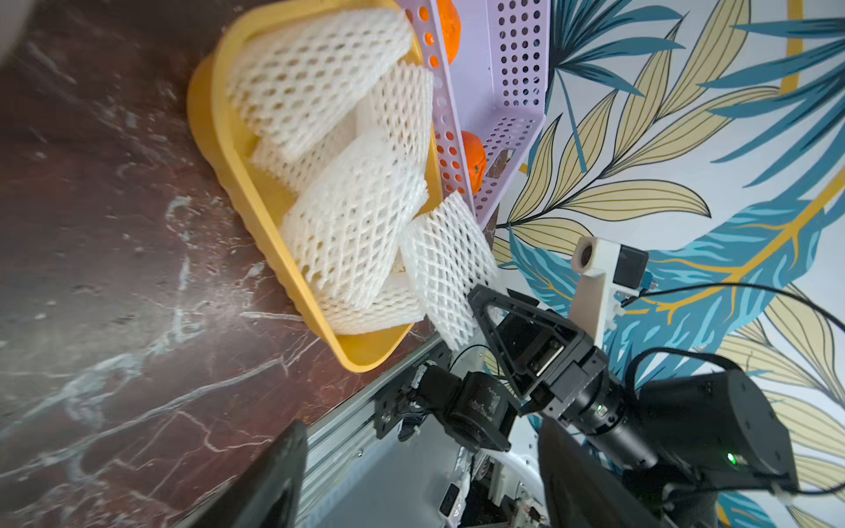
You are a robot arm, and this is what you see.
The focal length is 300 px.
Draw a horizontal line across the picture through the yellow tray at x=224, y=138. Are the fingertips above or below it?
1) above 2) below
2
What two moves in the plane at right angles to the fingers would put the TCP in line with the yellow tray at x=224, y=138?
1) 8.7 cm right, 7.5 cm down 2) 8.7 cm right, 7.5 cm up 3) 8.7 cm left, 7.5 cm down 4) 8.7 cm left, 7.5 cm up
4
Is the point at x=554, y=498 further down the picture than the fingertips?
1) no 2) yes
2
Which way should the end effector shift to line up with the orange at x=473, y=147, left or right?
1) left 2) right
2
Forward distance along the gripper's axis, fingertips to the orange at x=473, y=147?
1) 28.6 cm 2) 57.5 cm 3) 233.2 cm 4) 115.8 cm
1
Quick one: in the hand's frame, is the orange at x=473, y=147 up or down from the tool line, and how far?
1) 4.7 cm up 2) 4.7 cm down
1
